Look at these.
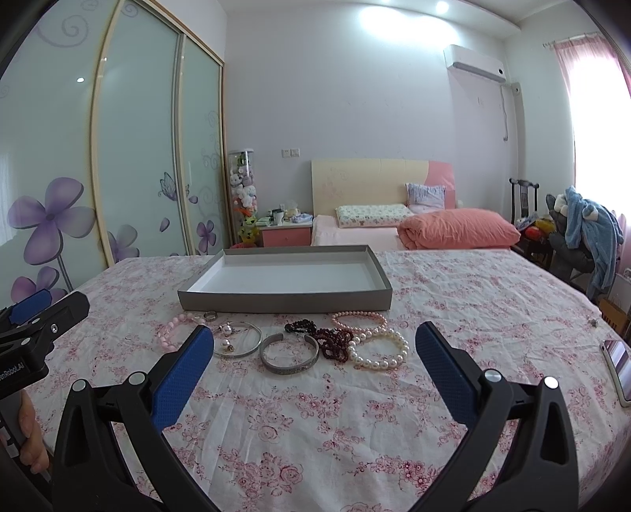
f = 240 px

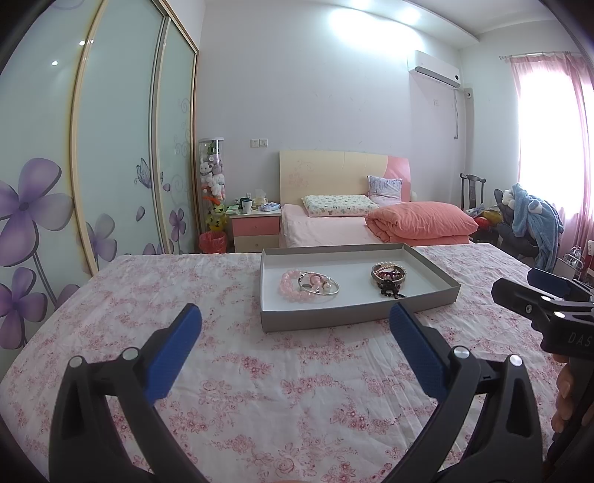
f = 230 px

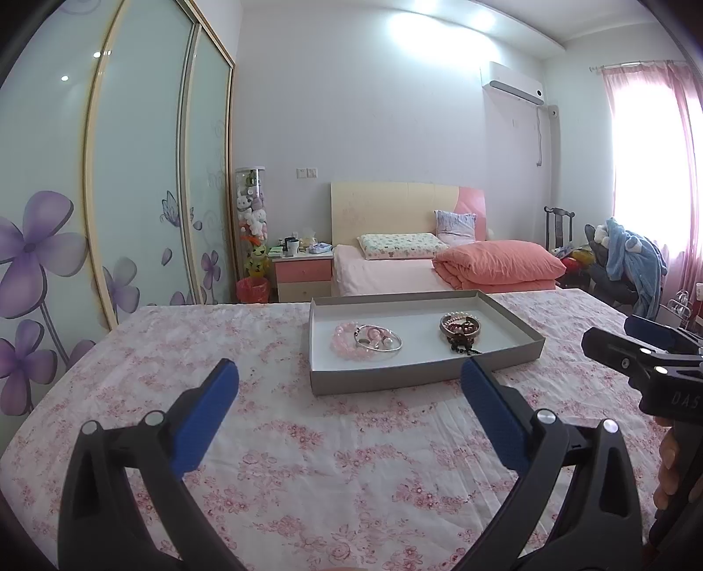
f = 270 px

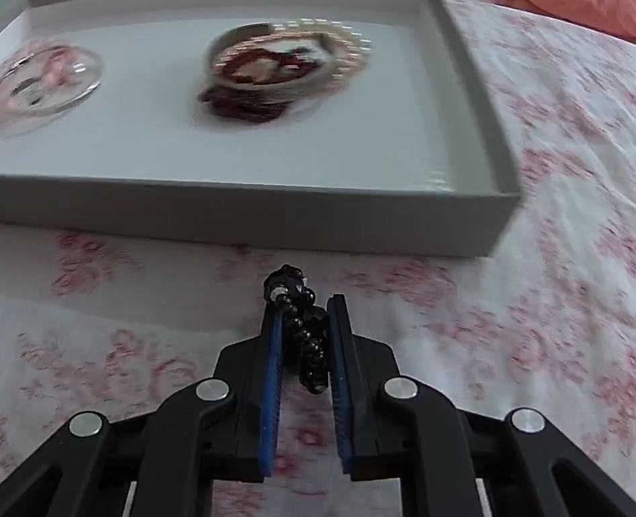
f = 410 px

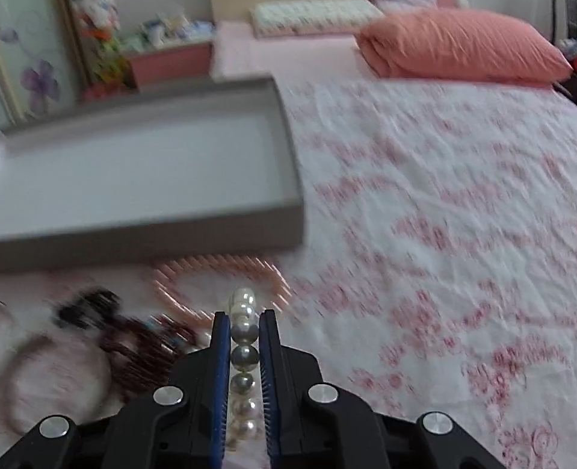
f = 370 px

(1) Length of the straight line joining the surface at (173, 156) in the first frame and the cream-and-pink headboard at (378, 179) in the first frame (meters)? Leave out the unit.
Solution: 1.82
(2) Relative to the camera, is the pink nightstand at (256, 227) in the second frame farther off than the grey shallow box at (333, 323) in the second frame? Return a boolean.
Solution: True
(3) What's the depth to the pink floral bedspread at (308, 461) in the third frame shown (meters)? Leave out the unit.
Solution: 0.20
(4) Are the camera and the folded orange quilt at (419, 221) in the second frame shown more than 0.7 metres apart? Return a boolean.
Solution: True
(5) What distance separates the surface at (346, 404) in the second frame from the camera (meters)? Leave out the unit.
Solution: 0.18
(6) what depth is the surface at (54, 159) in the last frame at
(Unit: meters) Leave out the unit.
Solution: 0.31
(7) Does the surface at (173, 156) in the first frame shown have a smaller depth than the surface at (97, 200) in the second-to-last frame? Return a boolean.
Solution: False
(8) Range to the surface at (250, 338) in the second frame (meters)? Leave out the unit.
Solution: 0.27
